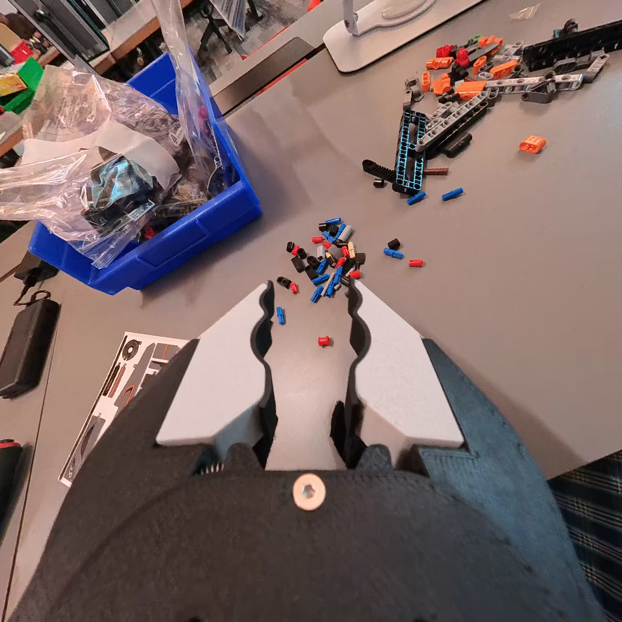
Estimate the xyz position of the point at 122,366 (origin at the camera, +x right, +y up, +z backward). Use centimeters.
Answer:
(-20.4, -6.0, -28.3)

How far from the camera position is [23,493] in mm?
260

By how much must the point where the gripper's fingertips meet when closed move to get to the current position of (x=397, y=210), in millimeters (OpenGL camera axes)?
(79, 76, -87)

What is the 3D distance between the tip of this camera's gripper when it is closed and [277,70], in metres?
0.504

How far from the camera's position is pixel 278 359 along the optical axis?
0.719 ft

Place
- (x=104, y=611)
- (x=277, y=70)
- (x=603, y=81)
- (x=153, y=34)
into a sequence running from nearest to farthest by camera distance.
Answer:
(x=104, y=611) < (x=603, y=81) < (x=277, y=70) < (x=153, y=34)

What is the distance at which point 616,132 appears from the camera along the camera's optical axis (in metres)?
0.194

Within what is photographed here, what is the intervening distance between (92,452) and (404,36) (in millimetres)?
515

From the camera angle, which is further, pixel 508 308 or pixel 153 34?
pixel 153 34

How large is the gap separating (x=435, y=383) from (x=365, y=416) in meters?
0.024

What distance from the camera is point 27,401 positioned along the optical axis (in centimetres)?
32.2

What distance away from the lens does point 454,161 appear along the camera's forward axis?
0.238 meters

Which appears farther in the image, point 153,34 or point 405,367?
point 153,34

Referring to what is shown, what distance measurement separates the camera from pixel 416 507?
47mm

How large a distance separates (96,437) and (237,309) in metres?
0.264

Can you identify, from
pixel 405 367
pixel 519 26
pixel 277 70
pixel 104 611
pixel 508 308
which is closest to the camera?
pixel 104 611

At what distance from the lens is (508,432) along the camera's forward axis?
0.207 ft

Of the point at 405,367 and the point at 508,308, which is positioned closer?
the point at 405,367

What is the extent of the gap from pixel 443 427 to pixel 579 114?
0.989 ft

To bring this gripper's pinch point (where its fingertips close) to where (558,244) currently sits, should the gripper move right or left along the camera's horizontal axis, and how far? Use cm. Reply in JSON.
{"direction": "right", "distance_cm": 16.8}

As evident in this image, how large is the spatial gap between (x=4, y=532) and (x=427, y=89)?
0.622 m

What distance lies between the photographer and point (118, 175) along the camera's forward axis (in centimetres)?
24.4

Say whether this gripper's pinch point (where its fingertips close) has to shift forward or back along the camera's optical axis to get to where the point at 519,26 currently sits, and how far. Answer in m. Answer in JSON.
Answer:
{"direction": "forward", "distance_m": 0.126}

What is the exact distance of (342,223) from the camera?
25.6cm

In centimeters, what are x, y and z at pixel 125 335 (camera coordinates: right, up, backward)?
(-21.4, -2.8, -30.2)

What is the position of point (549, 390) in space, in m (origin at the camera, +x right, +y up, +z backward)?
(0.135, -0.045, -0.148)

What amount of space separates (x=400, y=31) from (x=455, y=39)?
0.284 feet
